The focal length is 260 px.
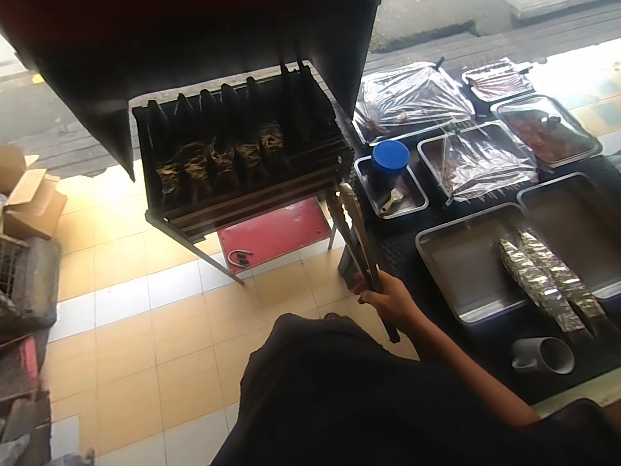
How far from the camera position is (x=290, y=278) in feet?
5.143

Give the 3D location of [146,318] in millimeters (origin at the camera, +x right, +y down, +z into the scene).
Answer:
(-901, 468, 1453)

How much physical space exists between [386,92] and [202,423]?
1.665m

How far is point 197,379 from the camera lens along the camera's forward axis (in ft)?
4.370

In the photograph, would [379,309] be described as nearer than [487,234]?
Yes

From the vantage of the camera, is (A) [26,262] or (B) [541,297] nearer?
(B) [541,297]

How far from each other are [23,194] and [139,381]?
46.51 inches

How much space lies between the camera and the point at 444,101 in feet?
3.367

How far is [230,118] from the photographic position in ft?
2.545

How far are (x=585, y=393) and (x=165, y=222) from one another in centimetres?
119.3

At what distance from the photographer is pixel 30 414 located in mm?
1202

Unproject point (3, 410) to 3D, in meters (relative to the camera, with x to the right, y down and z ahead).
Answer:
(-1.515, 0.875, 1.309)

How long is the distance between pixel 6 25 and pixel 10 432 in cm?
162.9

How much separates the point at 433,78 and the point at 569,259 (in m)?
0.937

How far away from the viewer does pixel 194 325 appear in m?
1.444

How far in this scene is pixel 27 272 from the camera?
140.5 cm

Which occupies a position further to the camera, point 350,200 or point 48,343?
point 48,343

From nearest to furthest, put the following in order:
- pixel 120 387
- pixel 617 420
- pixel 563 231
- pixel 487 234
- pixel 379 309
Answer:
pixel 379 309
pixel 617 420
pixel 487 234
pixel 563 231
pixel 120 387

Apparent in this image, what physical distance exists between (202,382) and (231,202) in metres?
1.050

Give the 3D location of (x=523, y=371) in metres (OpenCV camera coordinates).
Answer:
(0.553, 0.361, 0.689)

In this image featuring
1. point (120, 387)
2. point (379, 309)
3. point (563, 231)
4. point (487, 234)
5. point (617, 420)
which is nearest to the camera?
point (379, 309)

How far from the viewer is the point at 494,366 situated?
72.2cm

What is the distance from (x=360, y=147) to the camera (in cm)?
101.9
